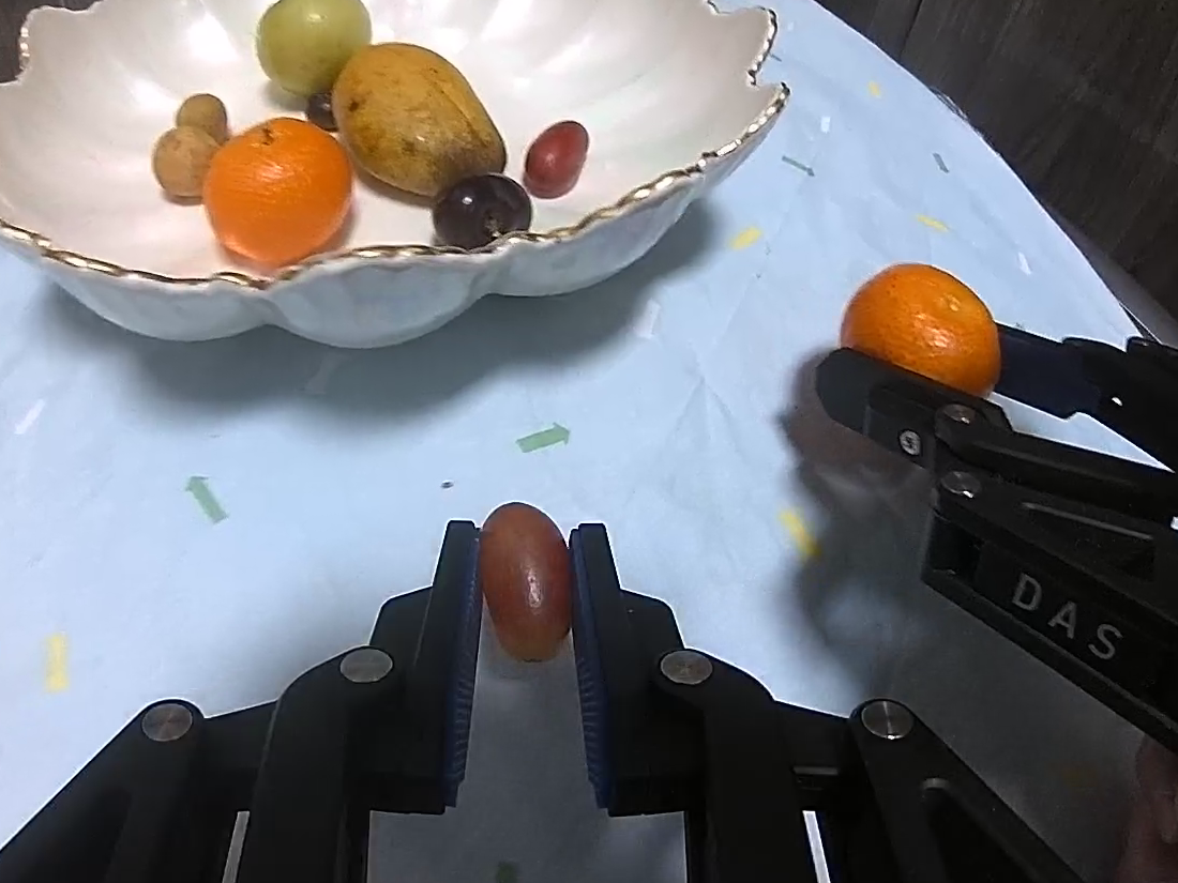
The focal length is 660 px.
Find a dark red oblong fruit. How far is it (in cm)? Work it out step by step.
Location: (523, 553)
Opposite edges: (516, 503), (536, 661)
Span in the image = √((536 − 516)² + (661 − 503)²) = 159 px
Actual span ≈ 2.9 cm
Depth = focal length × actual span / span in the image = 660 × 2.9 / 159 = 12.0 cm
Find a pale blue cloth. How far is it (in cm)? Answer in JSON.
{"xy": [47, 442], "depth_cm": 15.4}
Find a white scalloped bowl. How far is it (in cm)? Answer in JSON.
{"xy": [553, 21], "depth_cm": 27.3}
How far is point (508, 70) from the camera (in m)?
0.271
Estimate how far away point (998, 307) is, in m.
0.212
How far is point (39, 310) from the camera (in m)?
0.180
